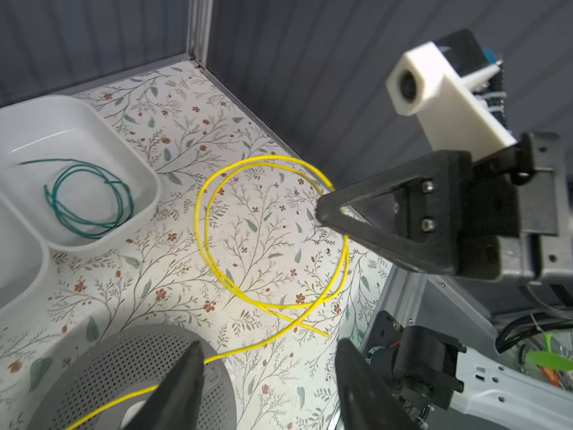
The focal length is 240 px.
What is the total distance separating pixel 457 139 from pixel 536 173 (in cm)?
5.6

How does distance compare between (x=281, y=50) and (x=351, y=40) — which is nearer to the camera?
(x=351, y=40)

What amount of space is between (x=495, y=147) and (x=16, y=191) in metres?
0.559

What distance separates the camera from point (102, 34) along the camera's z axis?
17.90 inches

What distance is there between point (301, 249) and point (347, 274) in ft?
0.358

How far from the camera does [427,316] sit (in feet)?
1.810

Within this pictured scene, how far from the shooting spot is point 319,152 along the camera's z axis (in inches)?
24.92

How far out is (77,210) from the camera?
1.172 feet

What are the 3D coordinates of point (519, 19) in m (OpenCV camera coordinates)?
(0.309, -0.244, 0.345)

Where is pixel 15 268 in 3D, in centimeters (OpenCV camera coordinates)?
(-36.3, 6.6, 29.7)

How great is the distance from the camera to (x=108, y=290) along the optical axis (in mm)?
331

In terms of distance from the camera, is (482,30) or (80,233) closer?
(80,233)

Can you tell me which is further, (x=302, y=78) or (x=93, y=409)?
(x=302, y=78)

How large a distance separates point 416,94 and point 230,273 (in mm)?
352

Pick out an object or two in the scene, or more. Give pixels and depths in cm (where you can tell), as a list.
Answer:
- R-hand white tray [55,123]: 37.6 cm
- yellow cable [198,223]

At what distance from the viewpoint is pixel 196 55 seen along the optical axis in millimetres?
657

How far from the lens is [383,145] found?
1.756 ft

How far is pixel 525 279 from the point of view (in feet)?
0.371
